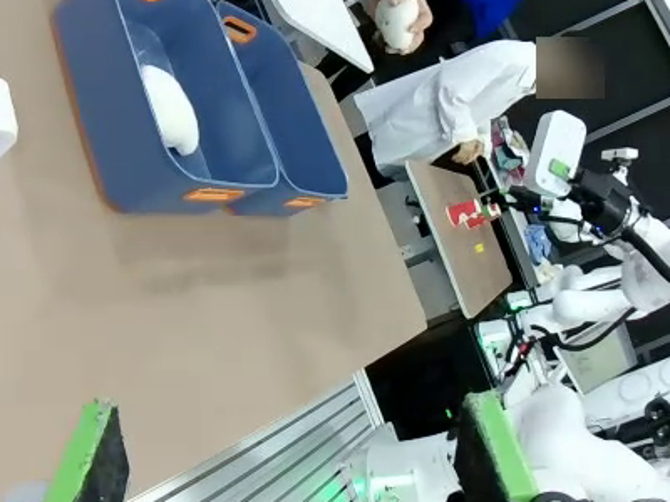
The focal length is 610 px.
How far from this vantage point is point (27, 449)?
37.3 centimetres

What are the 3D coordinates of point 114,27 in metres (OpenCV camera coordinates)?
(-0.202, -0.208, 0.512)

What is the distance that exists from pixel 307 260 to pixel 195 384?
1.131 feet

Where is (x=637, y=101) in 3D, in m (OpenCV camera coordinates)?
(2.285, -1.116, 4.096)

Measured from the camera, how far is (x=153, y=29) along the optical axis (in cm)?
71.6

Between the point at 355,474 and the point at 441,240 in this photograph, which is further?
the point at 441,240

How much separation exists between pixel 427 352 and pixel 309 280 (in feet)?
4.891

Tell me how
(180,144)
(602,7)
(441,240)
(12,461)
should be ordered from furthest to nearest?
(602,7)
(441,240)
(180,144)
(12,461)

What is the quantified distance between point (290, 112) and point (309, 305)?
0.288 meters

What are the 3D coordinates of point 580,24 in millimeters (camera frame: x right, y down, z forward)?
(1898, -1724, 4180)

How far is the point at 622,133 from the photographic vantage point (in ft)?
13.684

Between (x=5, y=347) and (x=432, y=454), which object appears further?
(x=432, y=454)

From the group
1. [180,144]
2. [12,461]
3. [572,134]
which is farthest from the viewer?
[572,134]

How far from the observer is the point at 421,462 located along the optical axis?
101.2 cm

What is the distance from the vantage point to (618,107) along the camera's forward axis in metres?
4.162

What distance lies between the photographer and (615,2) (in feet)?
13.246

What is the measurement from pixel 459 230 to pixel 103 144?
74.41 inches

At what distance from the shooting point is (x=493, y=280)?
97.71 inches

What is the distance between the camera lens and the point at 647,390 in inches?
159.40

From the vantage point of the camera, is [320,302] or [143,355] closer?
[143,355]

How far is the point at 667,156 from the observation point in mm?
4061

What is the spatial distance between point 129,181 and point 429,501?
0.798m

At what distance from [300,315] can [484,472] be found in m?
0.674
